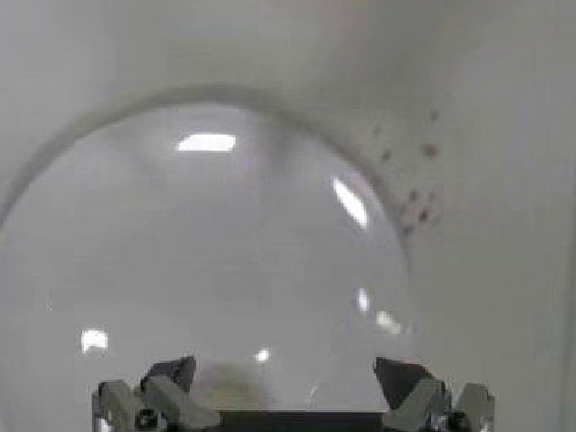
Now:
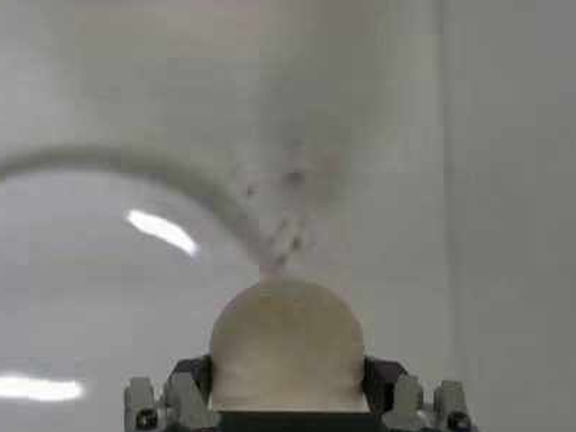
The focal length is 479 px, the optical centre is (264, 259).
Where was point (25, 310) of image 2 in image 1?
[161, 241]
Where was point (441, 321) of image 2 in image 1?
[550, 318]
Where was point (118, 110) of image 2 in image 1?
[273, 58]
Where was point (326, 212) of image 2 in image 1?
[455, 190]
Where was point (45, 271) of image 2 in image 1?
[185, 206]
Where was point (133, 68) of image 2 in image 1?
[292, 19]
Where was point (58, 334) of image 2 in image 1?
[188, 271]
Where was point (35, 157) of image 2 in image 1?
[189, 93]
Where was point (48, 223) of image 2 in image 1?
[195, 159]
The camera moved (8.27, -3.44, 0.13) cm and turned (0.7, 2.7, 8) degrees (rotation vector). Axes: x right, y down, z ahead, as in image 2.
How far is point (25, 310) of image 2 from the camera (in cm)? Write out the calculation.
In image 1: (161, 241)
Lens distortion: small
Corrected for the turn = (161, 241) rotated by (-0.7, -2.7, -8) degrees = (136, 263)
Parallax in x = 136 − 25 = 111 px
Pixels from centre = 136 − 264 = -128 px
Depth = (focal length × move right − pixels from centre × move ahead) ÷ parallax = (479 × 8.27 − (-128) × 0.13) ÷ 111 = (3961.33 − (-16.64)) ÷ 111 = 3977.97 ÷ 111 = 35.8 cm
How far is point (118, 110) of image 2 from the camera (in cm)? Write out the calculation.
In image 1: (273, 58)
Lens distortion: small
Corrected for the turn = (273, 58) rotated by (-0.7, -2.7, -8) degrees = (223, 67)
Parallax in x = 223 − 118 = 105 px
Pixels from centre = 223 − 264 = -41 px
Depth = (focal length × move right − pixels from centre × move ahead) ÷ parallax = (479 × 8.27 − (-41) × 0.13) ÷ 105 = (3961.33 − (-5.33)) ÷ 105 = 3966.66 ÷ 105 = 37.8 cm
